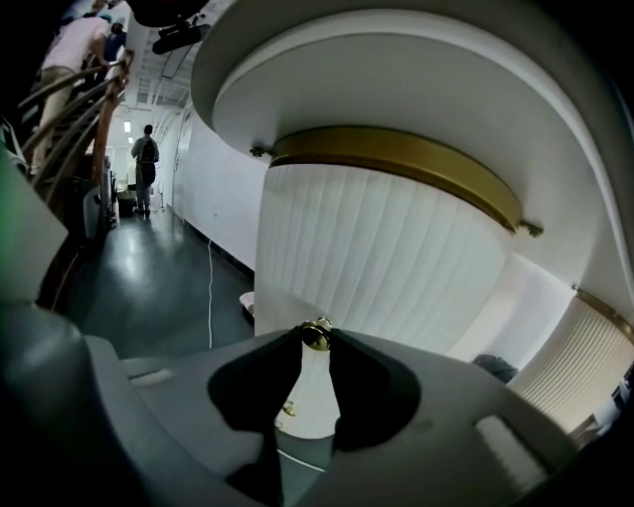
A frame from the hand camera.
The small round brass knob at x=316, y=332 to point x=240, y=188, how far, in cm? 115 cm
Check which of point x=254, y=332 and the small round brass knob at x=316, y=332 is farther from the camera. point x=254, y=332
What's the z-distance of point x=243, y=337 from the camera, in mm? 644 mm
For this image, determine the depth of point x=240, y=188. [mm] 966 mm
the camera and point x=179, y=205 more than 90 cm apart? yes
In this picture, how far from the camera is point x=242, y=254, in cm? 109 cm
